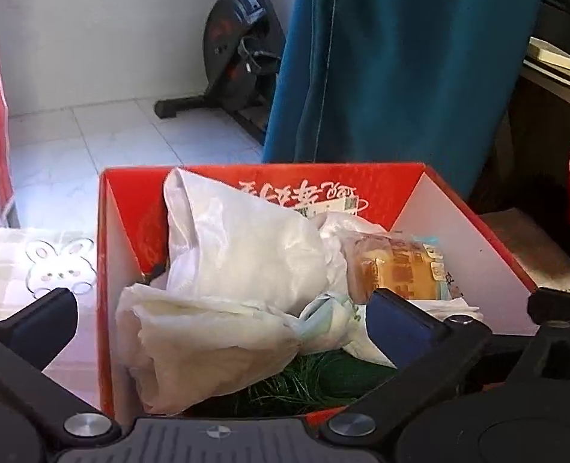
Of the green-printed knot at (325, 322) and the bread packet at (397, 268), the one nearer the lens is the green-printed knot.
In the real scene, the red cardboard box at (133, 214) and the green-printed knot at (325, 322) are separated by 193 mm, point to point.
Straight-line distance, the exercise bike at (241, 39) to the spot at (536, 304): 1488 mm.
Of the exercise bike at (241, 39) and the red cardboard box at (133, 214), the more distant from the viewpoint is the exercise bike.
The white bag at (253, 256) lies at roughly 291 mm from the camera.
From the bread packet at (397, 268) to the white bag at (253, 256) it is 121 mm.
